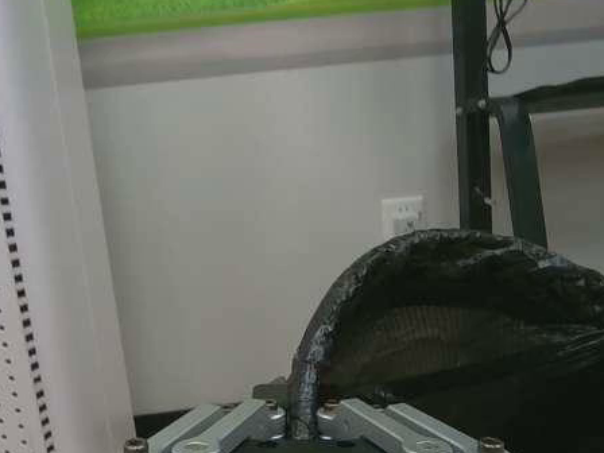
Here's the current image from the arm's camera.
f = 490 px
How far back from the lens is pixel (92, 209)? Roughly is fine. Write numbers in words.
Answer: Fifty-five centimetres.
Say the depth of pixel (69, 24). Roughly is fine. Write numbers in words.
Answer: Fifty-four centimetres.
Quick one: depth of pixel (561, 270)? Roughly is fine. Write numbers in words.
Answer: Twenty-two centimetres.
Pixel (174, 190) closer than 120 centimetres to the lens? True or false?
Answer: True.
